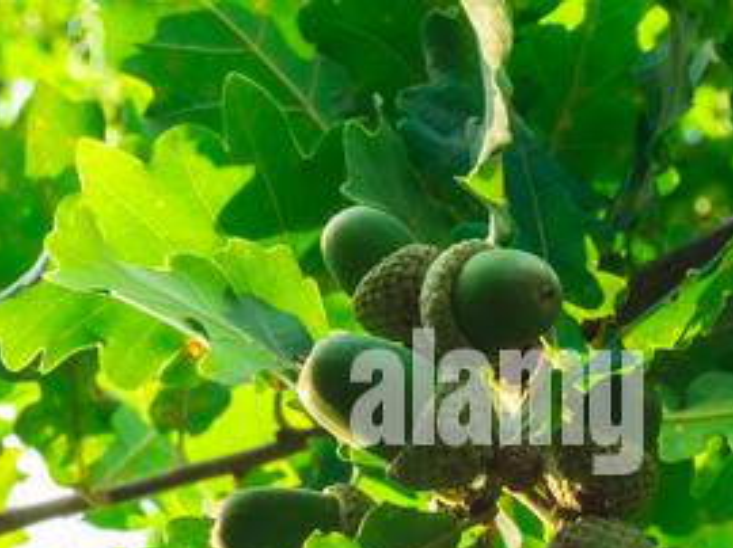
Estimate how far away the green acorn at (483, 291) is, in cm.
44.7
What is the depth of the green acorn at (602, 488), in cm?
46.5
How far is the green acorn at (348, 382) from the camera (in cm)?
44.1
